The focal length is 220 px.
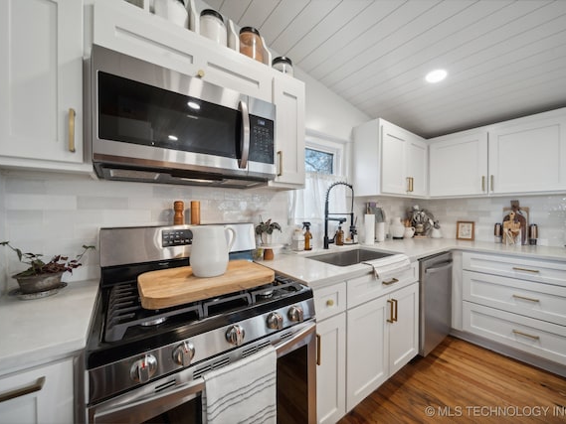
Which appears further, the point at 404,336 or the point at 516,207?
the point at 516,207

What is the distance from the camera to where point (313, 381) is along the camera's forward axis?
102 centimetres

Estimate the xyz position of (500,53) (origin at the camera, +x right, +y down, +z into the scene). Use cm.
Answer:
(162, -118, 162)

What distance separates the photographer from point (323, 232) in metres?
2.14

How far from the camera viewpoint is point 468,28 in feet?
4.89

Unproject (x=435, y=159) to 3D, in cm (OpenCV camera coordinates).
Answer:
(185, -64, 266)

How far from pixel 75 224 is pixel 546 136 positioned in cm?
356

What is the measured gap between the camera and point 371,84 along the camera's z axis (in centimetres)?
211

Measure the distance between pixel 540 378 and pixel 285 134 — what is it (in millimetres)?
2607

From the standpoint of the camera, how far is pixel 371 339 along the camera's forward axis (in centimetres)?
139

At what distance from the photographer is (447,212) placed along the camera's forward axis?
9.25 feet

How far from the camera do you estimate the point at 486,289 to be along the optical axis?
1.96 metres

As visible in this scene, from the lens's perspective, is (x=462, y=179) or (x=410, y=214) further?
(x=410, y=214)

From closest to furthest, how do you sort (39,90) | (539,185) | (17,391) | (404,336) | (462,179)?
(17,391)
(39,90)
(404,336)
(539,185)
(462,179)

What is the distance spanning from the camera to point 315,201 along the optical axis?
2066 millimetres

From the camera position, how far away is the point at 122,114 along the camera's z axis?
89 centimetres

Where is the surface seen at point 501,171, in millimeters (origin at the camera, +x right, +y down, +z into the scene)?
(2204, -409, 2184)

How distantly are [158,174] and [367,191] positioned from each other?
187 cm

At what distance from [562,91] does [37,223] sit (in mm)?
3728

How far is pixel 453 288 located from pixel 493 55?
2.01 m

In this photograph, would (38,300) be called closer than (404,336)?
Yes

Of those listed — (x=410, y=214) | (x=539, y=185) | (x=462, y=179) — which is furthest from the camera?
(x=410, y=214)

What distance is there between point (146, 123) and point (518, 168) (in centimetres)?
306
